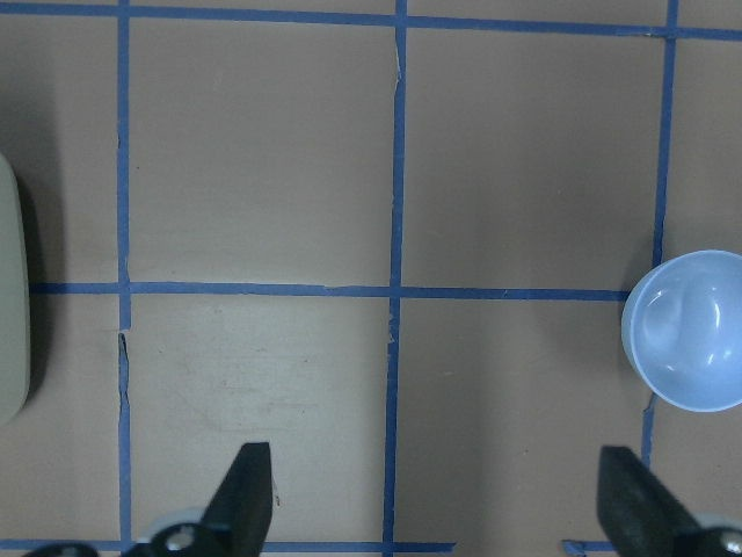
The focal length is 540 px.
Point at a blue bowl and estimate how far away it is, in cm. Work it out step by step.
Pixel: (681, 322)
Endpoints: (681, 255), (681, 407)
Size in pixels = 407 - 255 = 152 px
Physical size ≈ 12.7 cm
Depth = focal length × physical size / size in pixels = 540 × 12.7 / 152 = 45.1 cm
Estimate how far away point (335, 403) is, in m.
0.494
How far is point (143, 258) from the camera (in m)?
0.480
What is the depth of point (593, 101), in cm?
48.0
